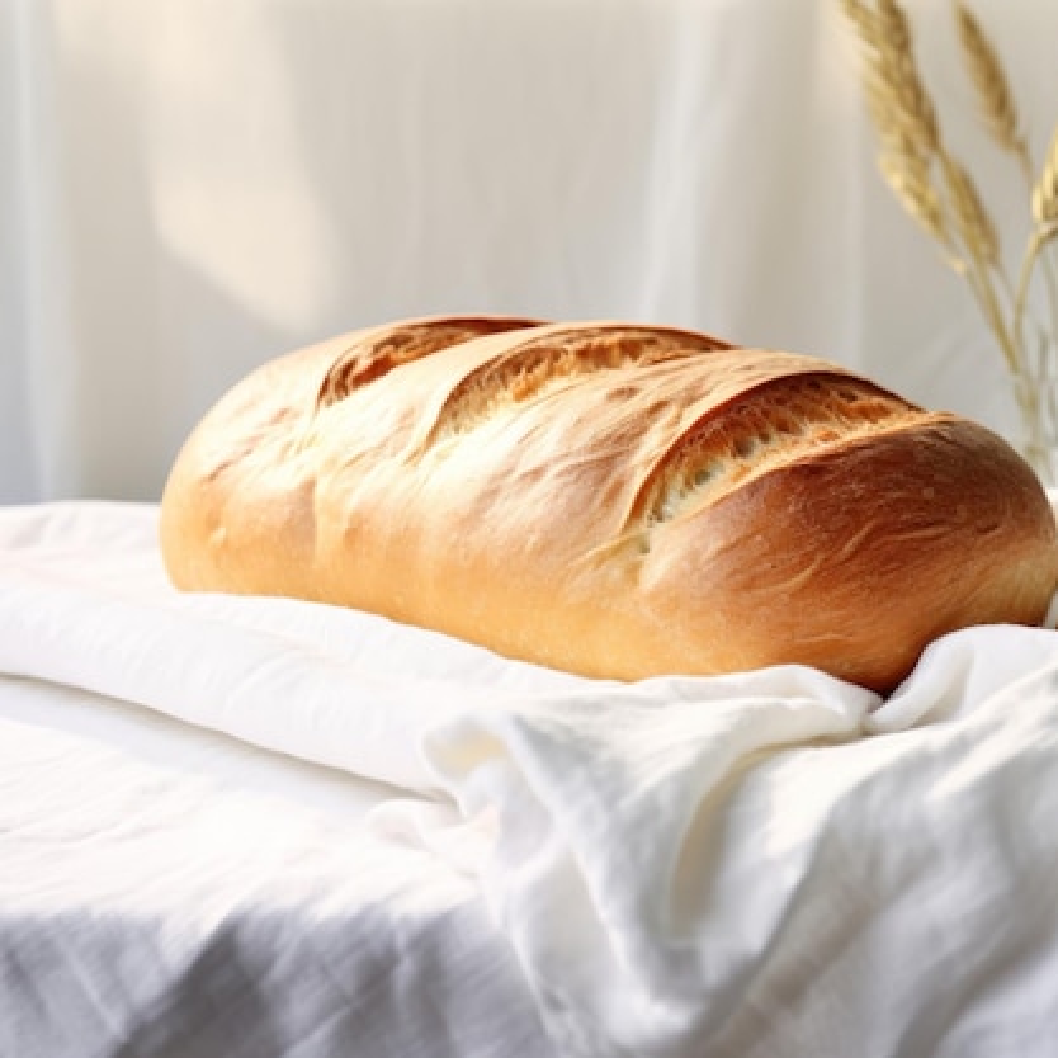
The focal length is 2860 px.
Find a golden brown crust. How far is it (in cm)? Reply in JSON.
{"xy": [612, 501], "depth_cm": 80.8}
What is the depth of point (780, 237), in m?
1.314
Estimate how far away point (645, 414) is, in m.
0.828
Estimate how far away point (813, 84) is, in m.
1.308
